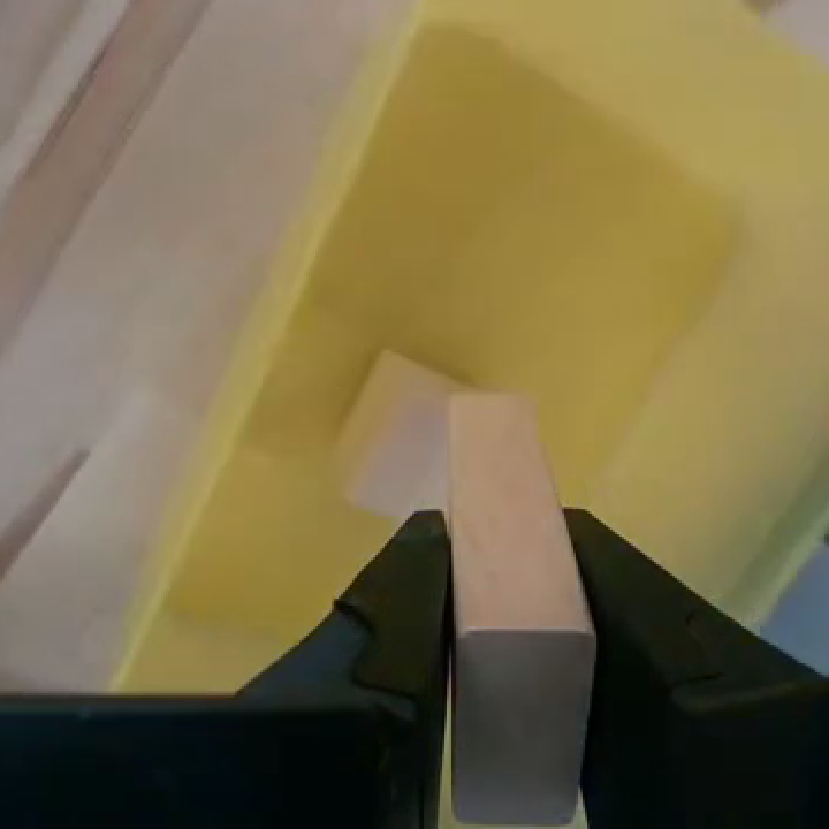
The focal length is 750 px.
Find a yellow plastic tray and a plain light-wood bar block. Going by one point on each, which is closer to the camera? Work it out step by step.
Yellow plastic tray: pixel (797, 254), depth ≈ 19.8 cm
Plain light-wood bar block: pixel (514, 586), depth ≈ 8.1 cm
Comparison: 8.1 < 19.8
Closer: plain light-wood bar block
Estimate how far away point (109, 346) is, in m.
0.18
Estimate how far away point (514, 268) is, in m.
0.19
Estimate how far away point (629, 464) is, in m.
0.23
